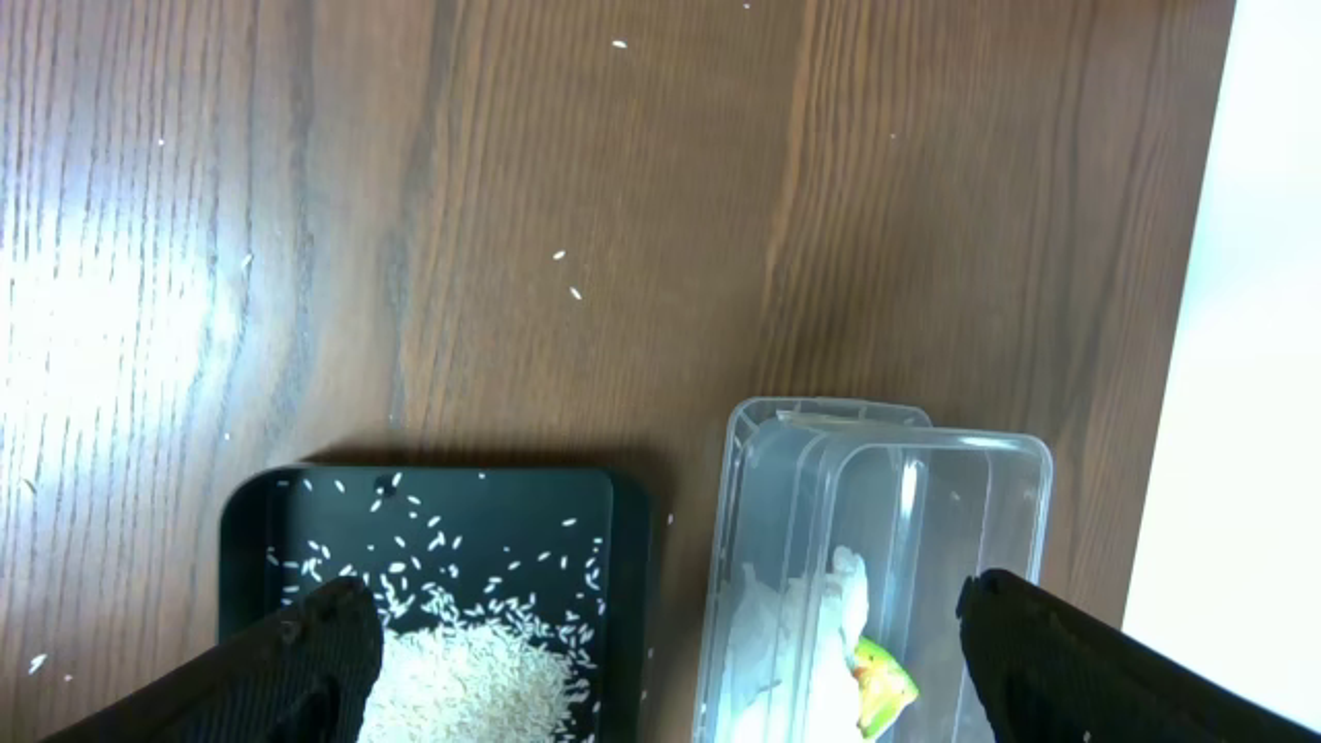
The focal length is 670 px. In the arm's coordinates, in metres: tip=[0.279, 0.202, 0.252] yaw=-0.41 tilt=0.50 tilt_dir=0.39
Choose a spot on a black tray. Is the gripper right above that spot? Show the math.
Black tray: at (502, 506)
Going straight down, the gripper lands at: (479, 384)
Gap right in the image ≈ 0.010 m
Gap up in the image ≈ -0.063 m
Image right, in the arm's axes = (cos(yaw), sin(yaw)) = (cos(-0.41), sin(-0.41)) = (0.917, -0.399)
Image up, in the arm's axes = (-sin(yaw), cos(yaw)) = (0.399, 0.917)
Move = gap right * image right + gap up * image up = 0.010 * (0.917, -0.399) + (-0.063) * (0.399, 0.917) = (-0.016, -0.062) m
Goal = tip + move = (0.279, 0.202) + (-0.016, -0.062) = (0.263, 0.140) m
Distance to move = sqrt((-0.016)^2 + (-0.062)^2) = 0.064 m
Lined up (within 0.02 m)? 0.064 >= 0.02, so no
